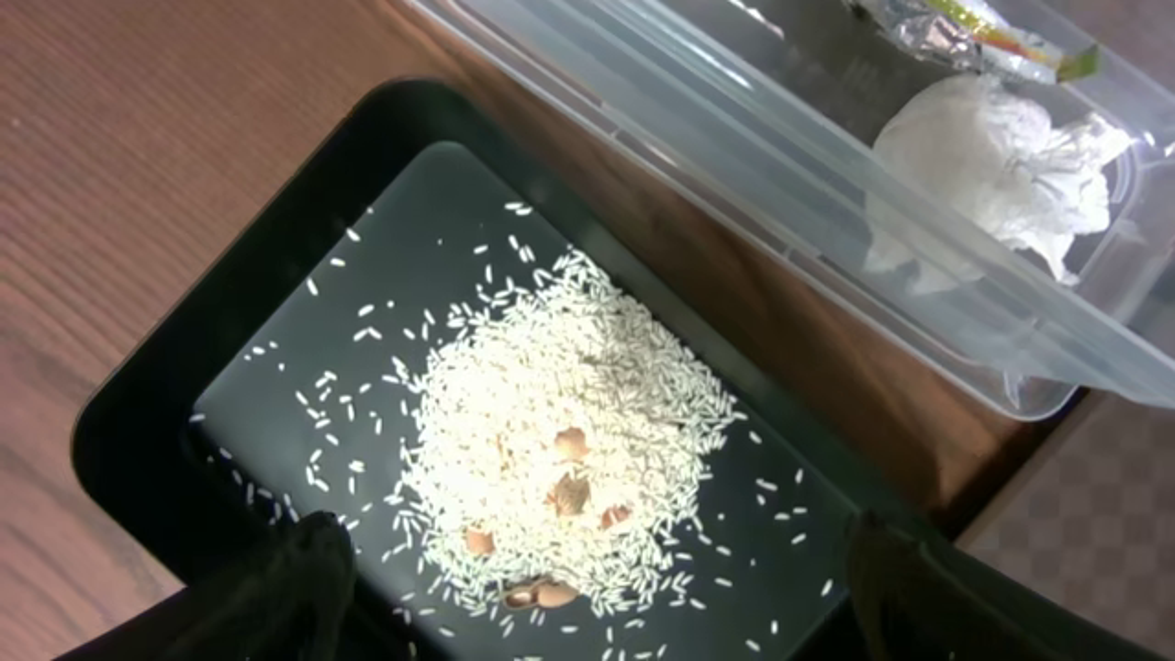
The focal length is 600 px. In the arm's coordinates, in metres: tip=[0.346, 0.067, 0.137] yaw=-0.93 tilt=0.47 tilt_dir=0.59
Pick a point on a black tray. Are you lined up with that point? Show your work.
Black tray: pixel (156, 432)
Spot straight below the gripper: (579, 423)
Gap right in the picture ~ -0.167 m
Gap up in the picture ~ -0.005 m
Picture right, in the arm's axes = (cos(yaw), sin(yaw)) = (cos(-0.93), sin(-0.93)) = (0.598, -0.802)
Picture up, in the arm's axes = (-sin(yaw), cos(yaw)) = (0.802, 0.598)
Move = gap right * picture right + gap up * picture up = -0.167 * (0.598, -0.802) + (-0.005) * (0.802, 0.598) = (-0.104, 0.131) m
Goal = tip + move = (0.346, 0.067) + (-0.104, 0.131) = (0.242, 0.198) m
Distance to move = sqrt((-0.104)**2 + 0.131**2) = 0.167 m
Lined up (within 0.02 m)? 0.167 >= 0.02, so no
